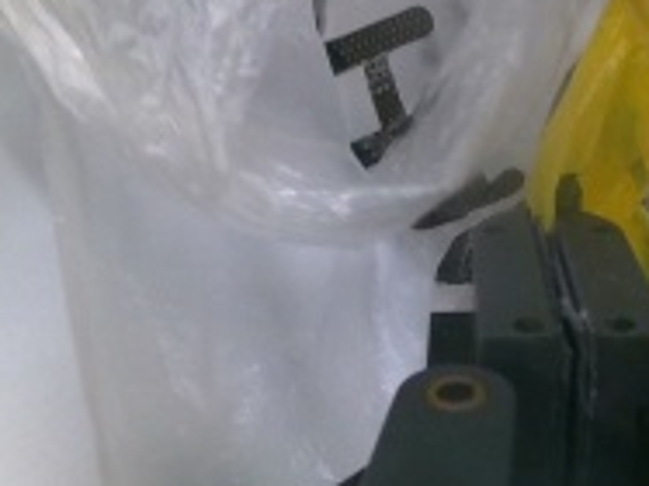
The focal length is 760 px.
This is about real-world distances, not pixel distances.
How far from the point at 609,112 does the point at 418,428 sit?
65 mm

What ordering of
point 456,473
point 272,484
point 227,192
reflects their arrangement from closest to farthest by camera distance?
point 456,473, point 272,484, point 227,192

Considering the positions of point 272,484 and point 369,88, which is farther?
point 369,88

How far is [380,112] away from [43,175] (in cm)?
7.8

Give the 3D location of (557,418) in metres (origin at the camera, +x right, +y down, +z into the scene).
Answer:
(0.024, 0.018, 0.074)

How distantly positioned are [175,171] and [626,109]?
0.077 meters

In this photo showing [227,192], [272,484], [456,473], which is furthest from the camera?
[227,192]

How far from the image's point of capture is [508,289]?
0.082 metres

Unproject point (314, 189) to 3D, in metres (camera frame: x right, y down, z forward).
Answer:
(-0.001, -0.010, 0.136)

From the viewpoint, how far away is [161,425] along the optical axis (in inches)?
4.84

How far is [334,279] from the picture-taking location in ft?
0.442

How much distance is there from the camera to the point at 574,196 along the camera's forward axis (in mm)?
107

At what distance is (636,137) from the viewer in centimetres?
10.9

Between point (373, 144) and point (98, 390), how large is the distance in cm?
6.5

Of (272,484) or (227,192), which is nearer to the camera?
(272,484)

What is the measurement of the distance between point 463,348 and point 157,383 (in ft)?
0.207

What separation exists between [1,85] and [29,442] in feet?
0.305

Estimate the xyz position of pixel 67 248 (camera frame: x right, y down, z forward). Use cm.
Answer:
(-4.8, 0.1, 15.7)

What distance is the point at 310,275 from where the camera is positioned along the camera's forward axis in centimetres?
13.6

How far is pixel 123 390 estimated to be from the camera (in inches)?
5.10

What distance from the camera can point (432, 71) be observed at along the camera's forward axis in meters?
0.150

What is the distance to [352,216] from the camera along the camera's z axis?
13.0 cm
